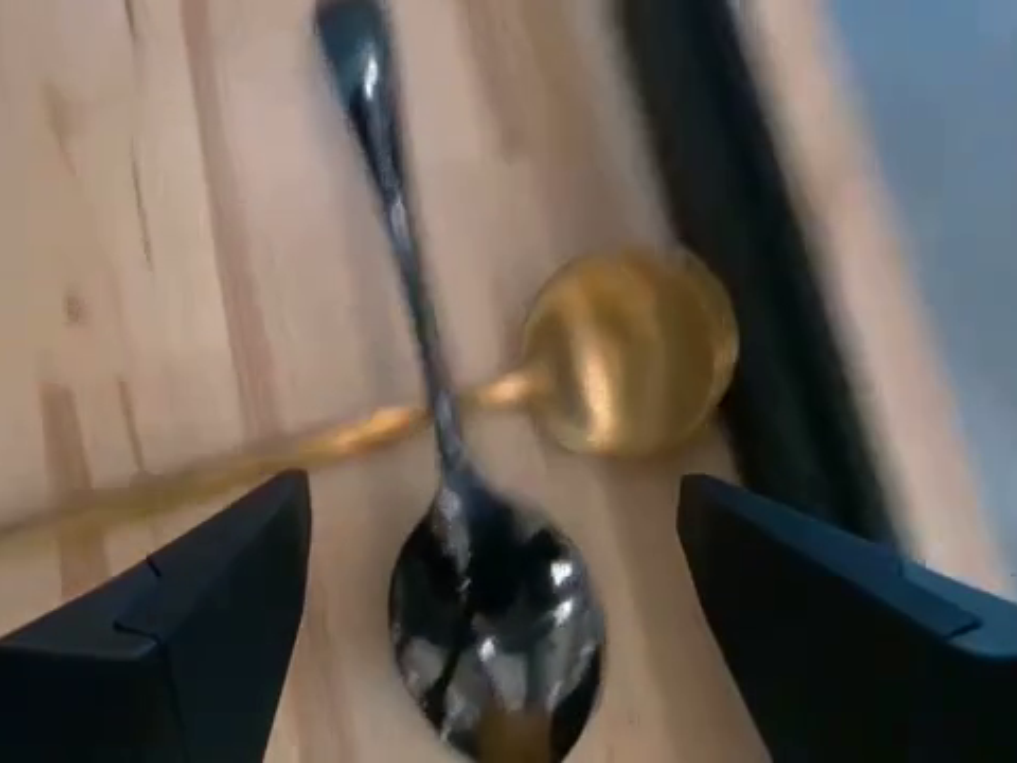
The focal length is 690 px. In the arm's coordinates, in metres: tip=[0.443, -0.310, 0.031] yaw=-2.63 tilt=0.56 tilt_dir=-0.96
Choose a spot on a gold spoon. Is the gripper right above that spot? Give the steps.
Gold spoon: pixel (626, 363)
Going straight down, the gripper lands at: (511, 503)
Error right in the image ≈ 0.021 m
Error up in the image ≈ 0.025 m
Image right, in the arm's axes = (cos(yaw), sin(yaw)) = (cos(-2.63), sin(-2.63)) = (-0.872, -0.490)
Image up, in the arm's axes = (-sin(yaw), cos(yaw)) = (0.490, -0.872)
Move = error right · image right + error up · image up = 0.021 · (-0.872, -0.490) + 0.025 · (0.490, -0.872) = (-0.006, -0.032) m
Target = tip + move = (0.443, -0.310) + (-0.006, -0.032) = (0.437, -0.342) m
Length of the move = √((-0.006)² + (-0.032)²) = 0.033 m
Lined up (within 0.02 m)? 0.033 ≥ 0.02, so no
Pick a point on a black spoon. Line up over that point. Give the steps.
Black spoon: pixel (490, 605)
Going straight down, the gripper lands at: (511, 503)
Error right in the image ≈ -0.004 m
Error up in the image ≈ -0.018 m
Image right, in the arm's axes = (cos(yaw), sin(yaw)) = (cos(-2.63), sin(-2.63)) = (-0.872, -0.490)
Image up, in the arm's axes = (-sin(yaw), cos(yaw)) = (0.490, -0.872)
Move = error right · image right + error up · image up = -0.004 · (-0.872, -0.490) + (-0.018) · (0.490, -0.872) = (-0.005, 0.018) m
Target = tip + move = (0.443, -0.310) + (-0.005, 0.018) = (0.438, -0.292) m
Length of the move = √((-0.005)² + 0.018²) = 0.019 m
Lined up before moving (within 0.02 m)? 0.019 < 0.02, so yes
